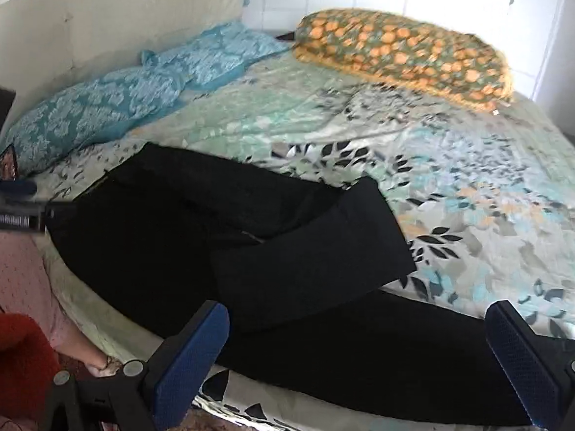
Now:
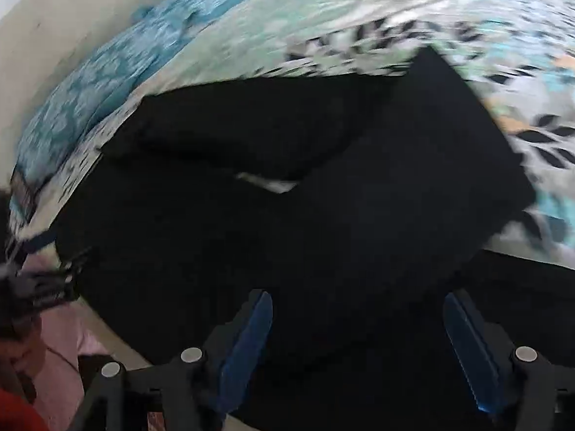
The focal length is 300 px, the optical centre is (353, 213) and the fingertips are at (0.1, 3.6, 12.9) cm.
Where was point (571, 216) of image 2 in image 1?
[446, 283]
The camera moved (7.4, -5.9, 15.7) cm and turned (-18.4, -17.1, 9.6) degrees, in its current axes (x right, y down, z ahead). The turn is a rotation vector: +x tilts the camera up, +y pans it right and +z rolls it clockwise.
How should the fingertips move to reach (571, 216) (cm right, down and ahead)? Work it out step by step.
Same point in image 1: (446, 283)
Lens distortion: too large to triangulate
Estimated depth ≈ 19.5 cm
Right of the camera ≈ 17.5 cm
Down from the camera ≈ 0.3 cm
From the fingertips = (right, down, depth) - fingertips = (17.5, 0.3, 19.5) - (0.1, 3.6, 12.9) = (17.4, -3.3, 6.6) cm
If I closed now, would that point be between the fingertips? no
